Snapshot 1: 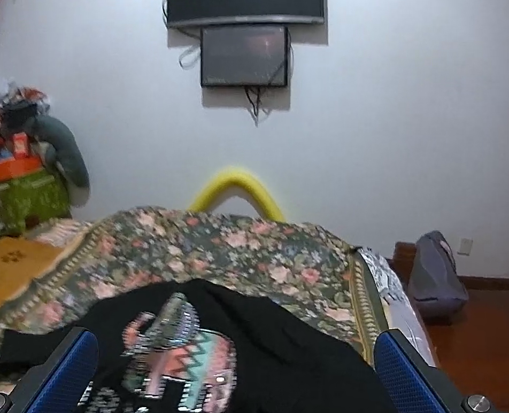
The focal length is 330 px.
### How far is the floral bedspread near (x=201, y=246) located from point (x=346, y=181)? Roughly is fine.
1.0 m

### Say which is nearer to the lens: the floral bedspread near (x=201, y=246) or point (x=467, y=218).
The floral bedspread near (x=201, y=246)

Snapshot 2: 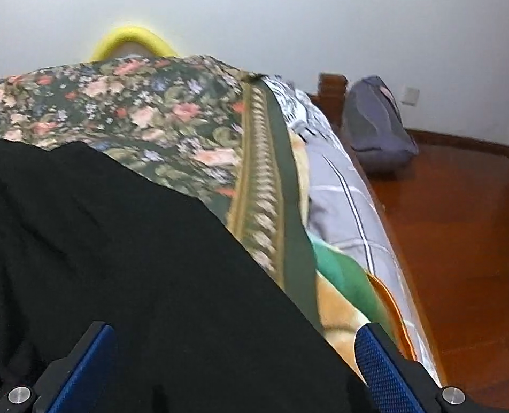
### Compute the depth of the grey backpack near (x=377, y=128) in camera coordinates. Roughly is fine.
1.2 m

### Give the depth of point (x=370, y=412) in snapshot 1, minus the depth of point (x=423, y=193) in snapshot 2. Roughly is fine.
-1.0 m

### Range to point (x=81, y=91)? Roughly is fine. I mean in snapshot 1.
1.6 m

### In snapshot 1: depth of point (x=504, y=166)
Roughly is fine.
1.4 m

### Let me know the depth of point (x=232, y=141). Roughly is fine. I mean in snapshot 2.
0.5 m

